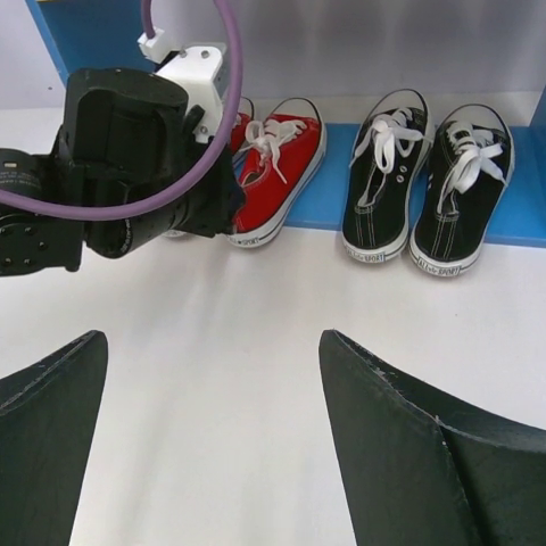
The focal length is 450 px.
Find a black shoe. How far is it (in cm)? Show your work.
Position in the image: (471, 159)
Opposite edges: (428, 182), (498, 200)
Size in the image = √((498 − 428)² + (200 − 182)²) = 72 px
Real size ≈ 6.9 cm
Distance from the camera = focal length × real size / size in the image = 450 × 6.9 / 72 = 43.1 cm
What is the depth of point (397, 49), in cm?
62.1
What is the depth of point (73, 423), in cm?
11.2
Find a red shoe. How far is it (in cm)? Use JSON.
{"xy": [287, 145], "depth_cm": 52.4}
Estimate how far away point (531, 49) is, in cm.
58.2
